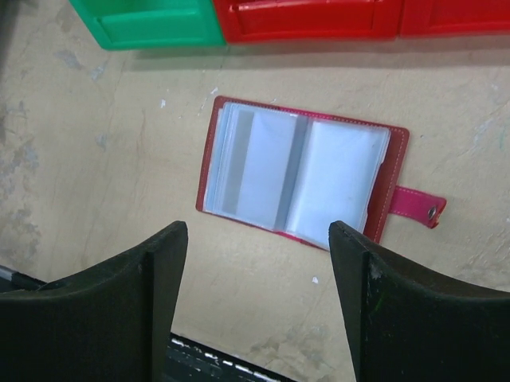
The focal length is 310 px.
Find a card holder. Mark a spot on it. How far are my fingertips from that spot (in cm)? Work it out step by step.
Where the fingertips would meet: at (257, 228), depth ~ 15.0 cm
Card holder: at (288, 171), depth ~ 24.9 cm
Ahead = object depth - fingertip depth = 24.9 - 15.0 = 9.9 cm
Right of the fingertips ~ 2.3 cm
Down from the fingertips ~ -3.5 cm
Distance = sqrt(ahead**2 + right**2 + down**2) = sqrt(9.9**2 + 2.3**2 + (-3.5)**2) = 10.7 cm
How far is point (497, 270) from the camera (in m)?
0.22
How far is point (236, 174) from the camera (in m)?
0.26
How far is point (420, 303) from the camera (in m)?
0.07
